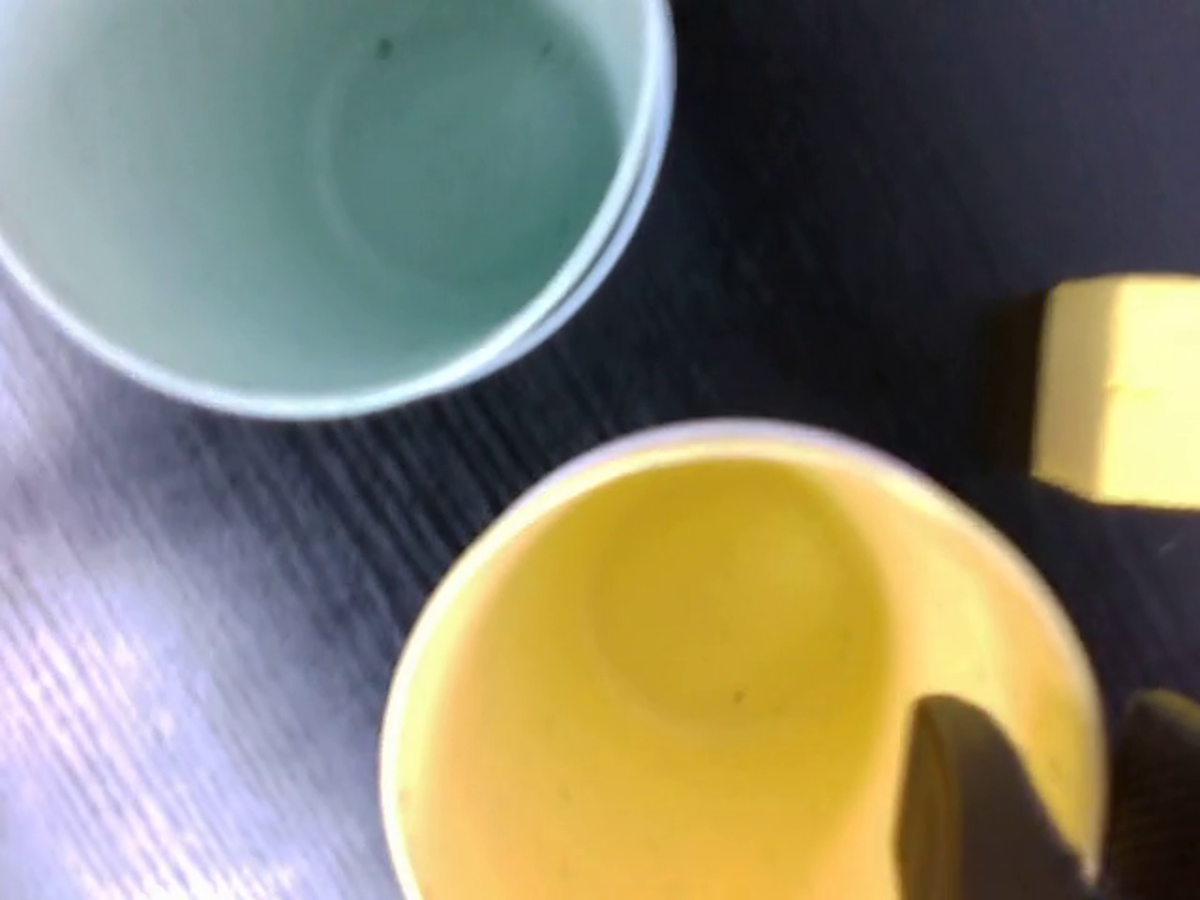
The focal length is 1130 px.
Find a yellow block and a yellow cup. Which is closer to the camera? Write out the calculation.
Yellow block: at (1135, 342), depth ≈ 18.8 cm
Yellow cup: at (657, 689), depth ≈ 21.8 cm
Depths: 18.8 < 21.8
Closer to the camera: yellow block
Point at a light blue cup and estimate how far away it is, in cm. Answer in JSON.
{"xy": [334, 158], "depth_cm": 21.5}
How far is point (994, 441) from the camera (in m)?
0.216
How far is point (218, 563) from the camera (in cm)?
23.4
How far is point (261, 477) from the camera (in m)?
0.230
